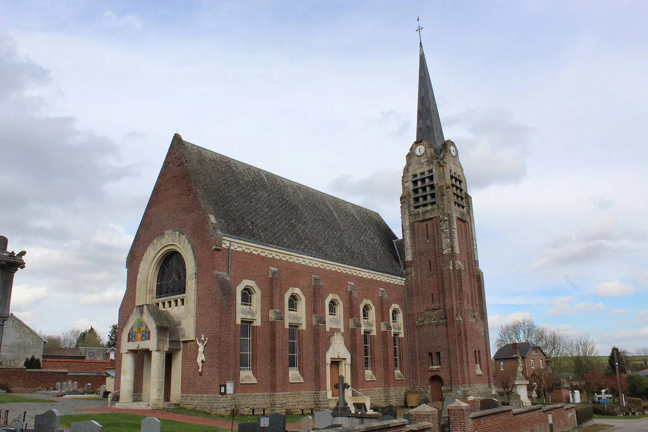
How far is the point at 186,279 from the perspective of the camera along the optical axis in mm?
25828

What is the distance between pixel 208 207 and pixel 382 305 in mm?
14664

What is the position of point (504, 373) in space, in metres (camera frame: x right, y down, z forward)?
(25.40, 22.18, 73.75)

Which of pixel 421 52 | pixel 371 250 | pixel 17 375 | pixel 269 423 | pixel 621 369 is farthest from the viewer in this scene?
pixel 621 369

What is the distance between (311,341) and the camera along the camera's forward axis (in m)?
28.8

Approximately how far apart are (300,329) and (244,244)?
5875 millimetres

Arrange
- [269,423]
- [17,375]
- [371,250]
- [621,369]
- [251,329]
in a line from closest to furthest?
[269,423] → [251,329] → [17,375] → [371,250] → [621,369]

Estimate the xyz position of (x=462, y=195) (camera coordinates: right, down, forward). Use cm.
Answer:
(1047, -158, 3981)

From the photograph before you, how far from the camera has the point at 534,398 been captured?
5022 cm

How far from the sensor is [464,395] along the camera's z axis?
33312mm

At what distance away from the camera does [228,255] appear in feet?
83.4

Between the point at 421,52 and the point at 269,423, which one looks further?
the point at 421,52

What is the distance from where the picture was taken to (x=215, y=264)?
24.8m

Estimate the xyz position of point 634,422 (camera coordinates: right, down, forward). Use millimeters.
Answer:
(19465, 12930, 32906)

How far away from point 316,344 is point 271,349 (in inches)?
133

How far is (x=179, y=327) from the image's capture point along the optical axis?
25.4 metres

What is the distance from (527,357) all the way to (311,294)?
56.6 m

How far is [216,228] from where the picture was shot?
25.1 metres

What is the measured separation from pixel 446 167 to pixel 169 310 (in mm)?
22137

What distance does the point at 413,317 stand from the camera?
122 feet

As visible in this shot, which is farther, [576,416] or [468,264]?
[468,264]

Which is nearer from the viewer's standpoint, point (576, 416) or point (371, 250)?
point (576, 416)

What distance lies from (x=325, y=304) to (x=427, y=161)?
48.2ft
